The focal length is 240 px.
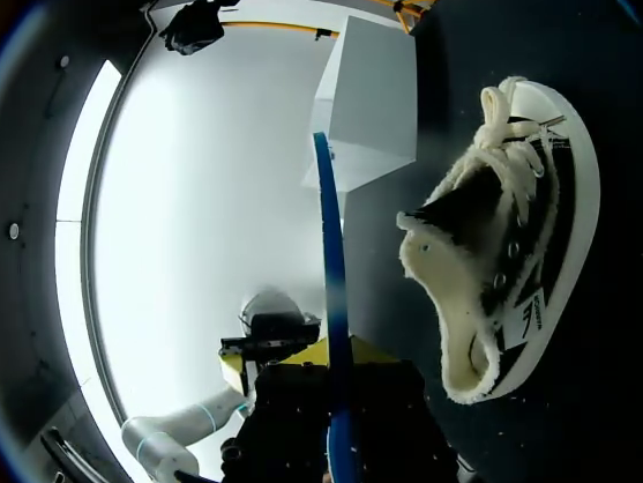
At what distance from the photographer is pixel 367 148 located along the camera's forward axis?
0.33 m

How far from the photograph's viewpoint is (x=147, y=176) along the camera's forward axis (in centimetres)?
83.7

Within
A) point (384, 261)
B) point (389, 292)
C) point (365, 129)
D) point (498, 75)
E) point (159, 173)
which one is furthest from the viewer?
point (159, 173)

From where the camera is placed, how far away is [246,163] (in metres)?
0.91

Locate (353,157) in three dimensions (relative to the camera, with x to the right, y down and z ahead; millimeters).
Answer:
(52, -139, 385)

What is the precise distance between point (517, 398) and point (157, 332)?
4.071ft

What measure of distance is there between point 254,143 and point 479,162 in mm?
943

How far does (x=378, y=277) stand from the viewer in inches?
17.73

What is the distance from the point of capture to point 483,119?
7.89 inches

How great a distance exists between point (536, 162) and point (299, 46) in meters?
1.26

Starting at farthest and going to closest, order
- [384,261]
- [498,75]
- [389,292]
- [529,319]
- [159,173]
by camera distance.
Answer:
[159,173]
[384,261]
[389,292]
[498,75]
[529,319]

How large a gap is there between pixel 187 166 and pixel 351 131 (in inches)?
32.42

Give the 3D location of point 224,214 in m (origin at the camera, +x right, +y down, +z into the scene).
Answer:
(-0.385, -0.109, 0.910)

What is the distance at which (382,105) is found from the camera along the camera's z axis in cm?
32.9

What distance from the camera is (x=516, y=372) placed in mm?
113

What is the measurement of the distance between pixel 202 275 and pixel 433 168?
36.10 inches

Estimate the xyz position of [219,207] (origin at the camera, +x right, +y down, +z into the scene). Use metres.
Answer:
(-0.405, -0.137, 0.905)

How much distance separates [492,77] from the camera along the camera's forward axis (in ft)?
0.57

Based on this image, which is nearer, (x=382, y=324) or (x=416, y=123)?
(x=416, y=123)

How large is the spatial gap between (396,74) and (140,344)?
140.6 centimetres

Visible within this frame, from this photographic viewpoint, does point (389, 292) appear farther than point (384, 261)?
No

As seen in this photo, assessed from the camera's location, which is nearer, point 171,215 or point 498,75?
point 498,75

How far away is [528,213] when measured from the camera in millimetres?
96
